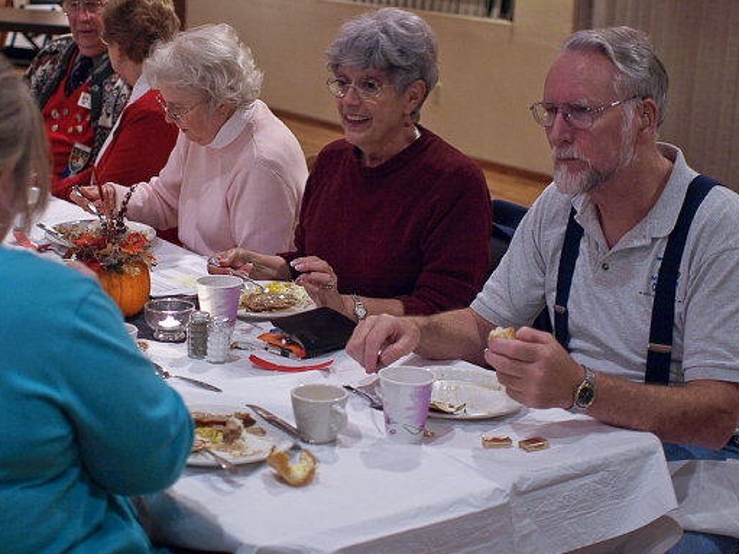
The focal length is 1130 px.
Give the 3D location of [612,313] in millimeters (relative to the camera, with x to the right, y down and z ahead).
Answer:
(448, 67, 2097)

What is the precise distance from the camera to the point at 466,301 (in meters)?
2.54

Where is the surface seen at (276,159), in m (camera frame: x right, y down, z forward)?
(-0.25, -0.31, 2.99)

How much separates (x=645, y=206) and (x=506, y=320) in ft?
1.26

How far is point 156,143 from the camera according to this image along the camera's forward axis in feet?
11.7

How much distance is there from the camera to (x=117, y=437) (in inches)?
52.0

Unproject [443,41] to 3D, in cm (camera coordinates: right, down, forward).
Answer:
(54, -174, 830)

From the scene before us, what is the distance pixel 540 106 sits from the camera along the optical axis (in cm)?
218

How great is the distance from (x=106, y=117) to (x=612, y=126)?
2436 mm

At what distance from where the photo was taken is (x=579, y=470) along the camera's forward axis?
5.65 feet

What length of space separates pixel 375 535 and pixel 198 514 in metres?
0.24

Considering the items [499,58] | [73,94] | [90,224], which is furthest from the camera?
[499,58]

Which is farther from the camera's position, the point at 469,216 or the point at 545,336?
the point at 469,216

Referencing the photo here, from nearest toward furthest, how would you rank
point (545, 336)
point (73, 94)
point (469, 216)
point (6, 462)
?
1. point (6, 462)
2. point (545, 336)
3. point (469, 216)
4. point (73, 94)

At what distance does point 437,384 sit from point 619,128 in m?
0.58

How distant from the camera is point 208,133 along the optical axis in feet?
10.0

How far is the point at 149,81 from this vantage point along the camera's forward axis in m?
3.09

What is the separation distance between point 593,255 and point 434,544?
2.54 ft

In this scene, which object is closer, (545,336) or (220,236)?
(545,336)

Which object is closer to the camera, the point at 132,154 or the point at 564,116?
the point at 564,116

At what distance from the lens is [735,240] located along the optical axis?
1976 mm

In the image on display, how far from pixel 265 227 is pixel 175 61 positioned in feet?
1.66

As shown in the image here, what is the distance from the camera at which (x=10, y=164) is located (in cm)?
134
